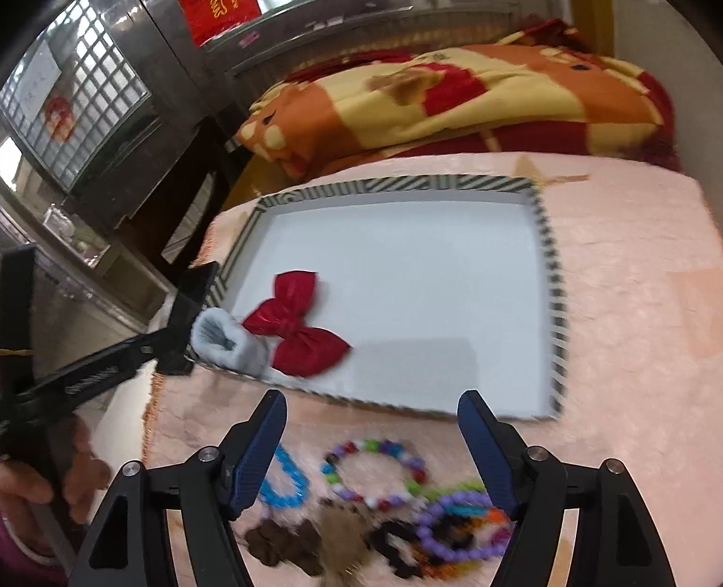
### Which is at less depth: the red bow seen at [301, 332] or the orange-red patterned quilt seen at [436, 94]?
The red bow

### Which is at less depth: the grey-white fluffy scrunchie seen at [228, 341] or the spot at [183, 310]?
The grey-white fluffy scrunchie seen at [228, 341]

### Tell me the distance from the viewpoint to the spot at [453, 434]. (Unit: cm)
18.1 cm

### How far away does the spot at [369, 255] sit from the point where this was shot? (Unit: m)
0.288 m

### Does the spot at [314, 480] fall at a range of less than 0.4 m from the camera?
Yes

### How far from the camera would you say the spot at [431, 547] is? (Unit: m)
0.127 m

